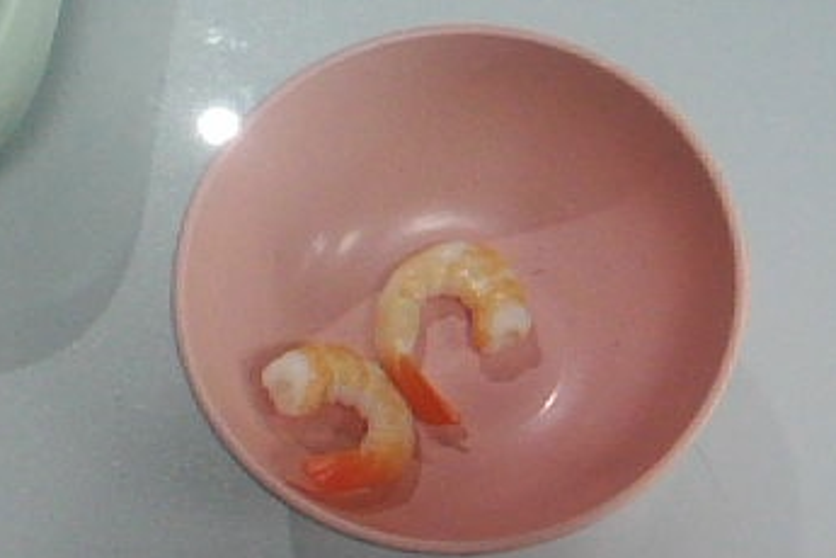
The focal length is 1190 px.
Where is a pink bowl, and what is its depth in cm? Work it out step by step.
Position in the image: (449, 132)
Edge pixels: (263, 484), (652, 95)
Apparent size = √((652 - 263)² + (484 - 95)²) = 550 px
Physical size ≈ 13.6 cm
Distance from the camera = focal length · physical size / apparent size = 1190 · 13.6 / 550 = 29.4 cm
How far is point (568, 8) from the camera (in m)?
0.382
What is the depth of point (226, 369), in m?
0.291
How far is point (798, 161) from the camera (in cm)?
36.1
